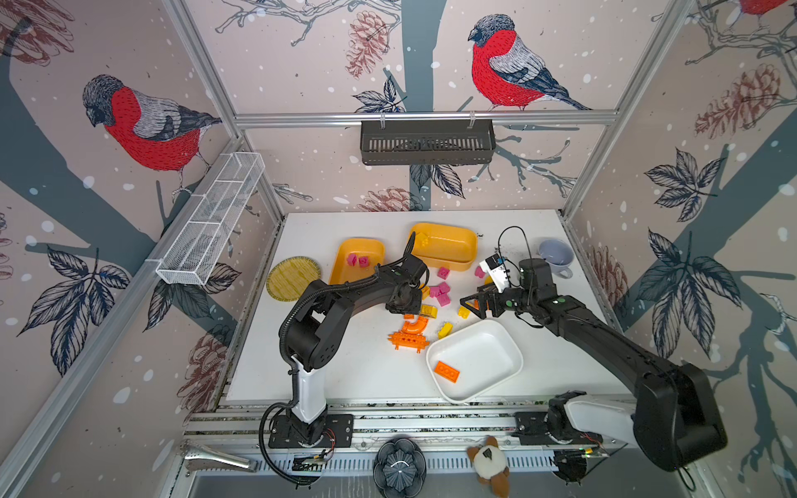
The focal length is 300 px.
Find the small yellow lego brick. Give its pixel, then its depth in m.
(446, 330), 0.892 m
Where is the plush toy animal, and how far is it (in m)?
(489, 460), 0.676 m
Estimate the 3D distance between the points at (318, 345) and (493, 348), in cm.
57.8
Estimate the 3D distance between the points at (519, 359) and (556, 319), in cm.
25.9
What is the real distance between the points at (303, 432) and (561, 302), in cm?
60.9
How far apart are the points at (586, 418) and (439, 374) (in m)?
0.354
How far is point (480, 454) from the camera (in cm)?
69.6
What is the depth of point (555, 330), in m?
0.615
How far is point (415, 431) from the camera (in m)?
0.754
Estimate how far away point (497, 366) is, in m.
0.842
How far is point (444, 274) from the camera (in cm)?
103.7
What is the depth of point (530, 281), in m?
0.684
